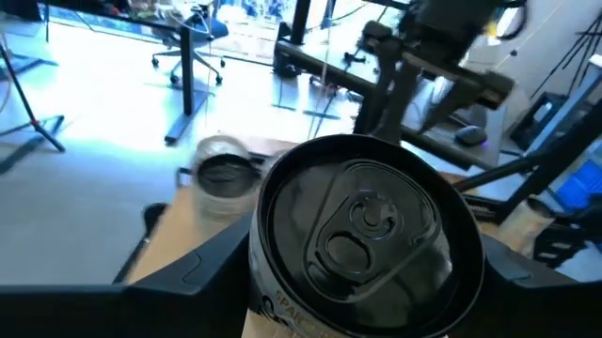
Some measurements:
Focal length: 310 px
Pixel (136, 69) sits 2.7 m from the camera.
The distance separating pixel (136, 69) and pixel (80, 85) is roughly 0.5 m.
Pixel (301, 49) appears at a camera distance of 1.0 m.
In the depth comparison of pixel (579, 82) and pixel (116, 253), the closer one is pixel (116, 253).
In the depth comparison of pixel (515, 321) and pixel (420, 247), the closer one is pixel (515, 321).
In this image, the depth of pixel (80, 85) is roughly 2.3 m.
